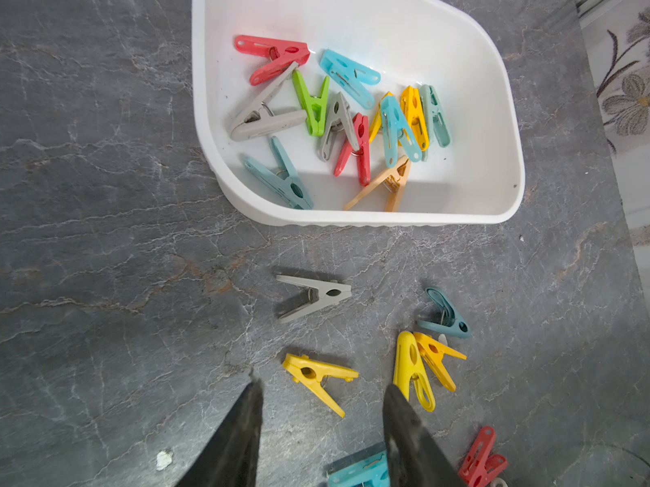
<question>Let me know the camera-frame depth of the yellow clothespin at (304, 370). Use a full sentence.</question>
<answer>From the viewpoint of this photo, the yellow clothespin at (304, 370) is 18.8 cm away.</answer>
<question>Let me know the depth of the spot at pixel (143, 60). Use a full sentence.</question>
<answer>From the viewpoint of this photo, the spot at pixel (143, 60) is 17.4 cm away.</answer>
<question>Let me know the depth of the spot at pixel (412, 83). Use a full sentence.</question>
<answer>From the viewpoint of this photo, the spot at pixel (412, 83) is 26.5 cm away.</answer>
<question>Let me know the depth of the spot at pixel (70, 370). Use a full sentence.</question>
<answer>From the viewpoint of this photo, the spot at pixel (70, 370) is 13.8 cm away.</answer>
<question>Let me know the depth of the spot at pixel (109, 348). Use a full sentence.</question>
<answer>From the viewpoint of this photo, the spot at pixel (109, 348) is 14.5 cm away.</answer>
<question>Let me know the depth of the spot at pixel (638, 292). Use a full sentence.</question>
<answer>From the viewpoint of this photo, the spot at pixel (638, 292) is 42.0 cm away.</answer>
